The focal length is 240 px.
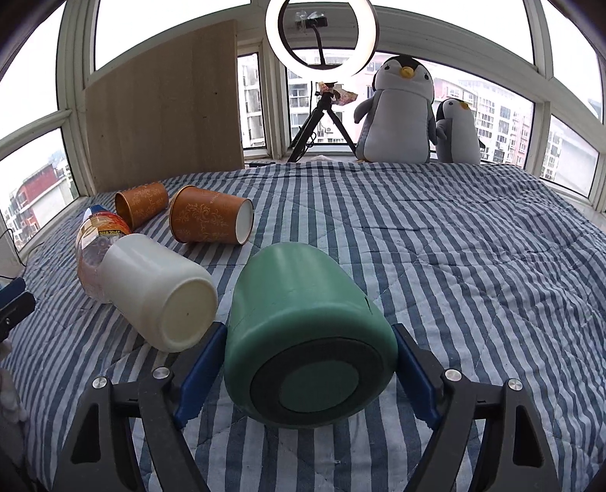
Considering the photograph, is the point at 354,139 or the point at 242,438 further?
the point at 354,139

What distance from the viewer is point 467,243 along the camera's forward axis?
24.1cm

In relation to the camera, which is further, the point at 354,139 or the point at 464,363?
the point at 354,139

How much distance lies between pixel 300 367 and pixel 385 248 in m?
0.193

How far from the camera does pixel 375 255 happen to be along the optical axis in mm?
235

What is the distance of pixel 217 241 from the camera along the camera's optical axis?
0.256m

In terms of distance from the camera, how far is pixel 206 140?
19.46 inches

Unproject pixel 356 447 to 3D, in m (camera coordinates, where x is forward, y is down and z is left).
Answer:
(0.096, 0.114, -0.030)

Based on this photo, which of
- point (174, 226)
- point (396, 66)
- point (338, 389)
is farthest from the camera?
point (396, 66)

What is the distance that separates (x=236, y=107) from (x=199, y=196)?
335mm

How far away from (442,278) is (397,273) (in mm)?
48

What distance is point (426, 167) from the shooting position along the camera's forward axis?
0.448 meters

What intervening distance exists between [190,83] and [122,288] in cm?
52.8

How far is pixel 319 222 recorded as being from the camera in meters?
0.294

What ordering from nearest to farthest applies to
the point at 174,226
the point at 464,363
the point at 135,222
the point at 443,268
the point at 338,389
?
the point at 338,389 < the point at 464,363 < the point at 443,268 < the point at 174,226 < the point at 135,222

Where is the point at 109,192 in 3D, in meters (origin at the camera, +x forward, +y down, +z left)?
(0.557, -0.183, 0.616)

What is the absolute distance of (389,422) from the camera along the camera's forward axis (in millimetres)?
106

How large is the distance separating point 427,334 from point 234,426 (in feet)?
0.496

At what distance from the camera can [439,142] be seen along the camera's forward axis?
481mm

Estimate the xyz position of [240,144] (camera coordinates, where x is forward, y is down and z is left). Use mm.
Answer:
(500, -235, 145)

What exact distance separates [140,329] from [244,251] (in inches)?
5.79

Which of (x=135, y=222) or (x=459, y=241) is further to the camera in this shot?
(x=135, y=222)

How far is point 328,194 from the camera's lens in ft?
1.182
